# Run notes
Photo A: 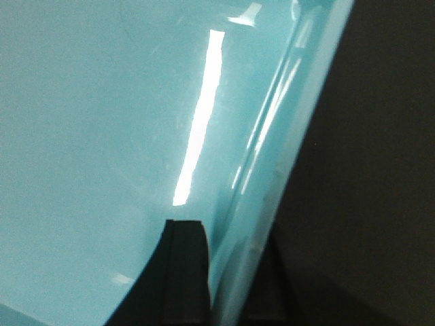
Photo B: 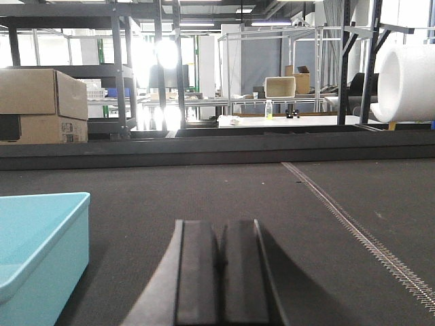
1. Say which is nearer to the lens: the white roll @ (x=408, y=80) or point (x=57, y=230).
Point (x=57, y=230) sits closer.
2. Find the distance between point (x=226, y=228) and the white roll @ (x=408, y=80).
About 1261 mm apart.
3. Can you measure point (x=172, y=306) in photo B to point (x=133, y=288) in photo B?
They're about 369 mm apart.
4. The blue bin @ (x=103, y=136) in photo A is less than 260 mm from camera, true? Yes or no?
Yes.
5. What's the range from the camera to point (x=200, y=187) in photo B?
785 mm, roughly.
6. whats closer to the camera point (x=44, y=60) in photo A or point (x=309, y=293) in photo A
The closer one is point (x=309, y=293) in photo A.
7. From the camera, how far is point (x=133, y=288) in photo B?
Looks like 408 mm.
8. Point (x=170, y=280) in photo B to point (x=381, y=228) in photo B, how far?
Approximately 566 mm.
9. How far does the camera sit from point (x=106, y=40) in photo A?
The depth is 166 mm.
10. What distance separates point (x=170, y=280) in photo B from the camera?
The camera is 83 mm from point (x=170, y=280) in photo B.
